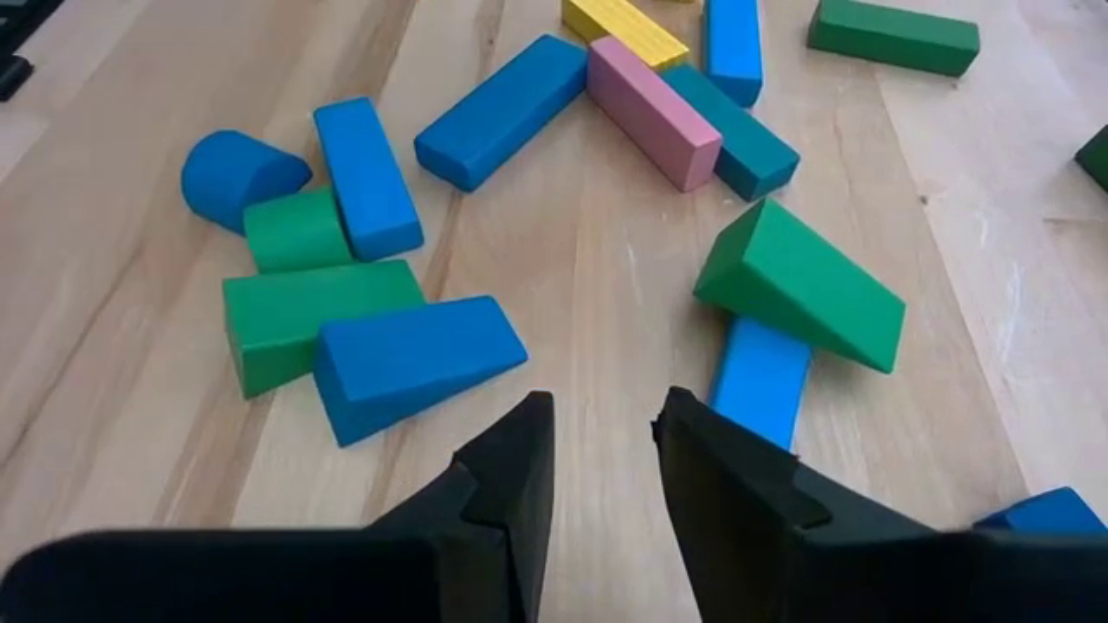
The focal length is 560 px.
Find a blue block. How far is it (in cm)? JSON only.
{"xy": [482, 130], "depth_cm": 22.4}
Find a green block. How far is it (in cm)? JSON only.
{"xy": [779, 277], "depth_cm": 16.6}
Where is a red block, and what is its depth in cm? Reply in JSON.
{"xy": [663, 123], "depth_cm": 21.9}
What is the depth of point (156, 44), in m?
0.277
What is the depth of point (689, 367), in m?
0.188
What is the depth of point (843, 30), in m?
0.272
